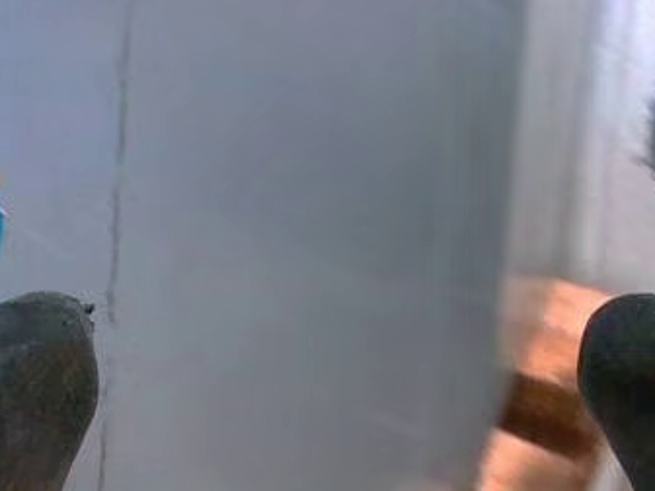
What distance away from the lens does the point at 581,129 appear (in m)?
0.971

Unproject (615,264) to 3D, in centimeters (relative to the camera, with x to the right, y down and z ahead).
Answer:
(37.0, 2.6, 103.5)

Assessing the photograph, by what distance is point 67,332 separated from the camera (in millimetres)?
90

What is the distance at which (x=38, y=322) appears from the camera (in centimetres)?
8.5

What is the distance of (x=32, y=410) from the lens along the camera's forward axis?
0.253ft

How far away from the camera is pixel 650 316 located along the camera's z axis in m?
0.096

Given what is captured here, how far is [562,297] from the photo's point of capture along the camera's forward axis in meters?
1.014

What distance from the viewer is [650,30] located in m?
0.894

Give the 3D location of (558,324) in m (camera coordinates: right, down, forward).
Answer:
(0.281, 0.098, 0.974)

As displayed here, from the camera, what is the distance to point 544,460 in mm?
835

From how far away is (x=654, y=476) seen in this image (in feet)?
0.291

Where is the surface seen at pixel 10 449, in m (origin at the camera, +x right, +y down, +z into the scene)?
(-0.030, 0.019, 0.072)
